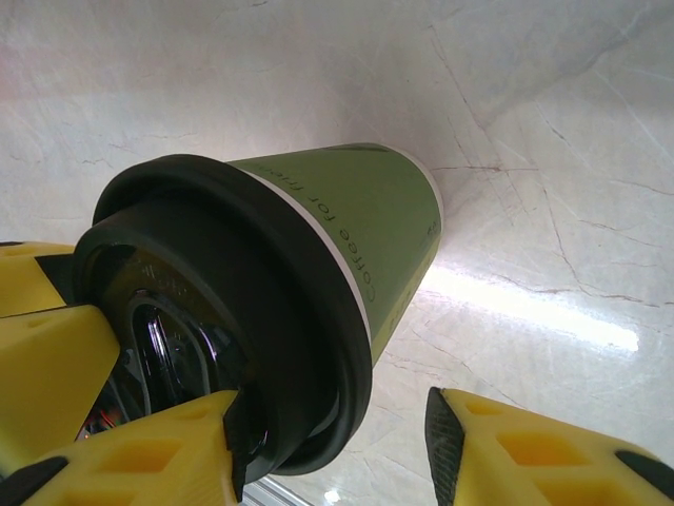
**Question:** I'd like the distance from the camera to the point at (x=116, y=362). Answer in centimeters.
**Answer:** 11.5cm, roughly.

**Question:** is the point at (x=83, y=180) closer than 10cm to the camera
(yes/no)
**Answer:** no

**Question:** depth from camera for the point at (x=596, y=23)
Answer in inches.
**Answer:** About 5.0in.

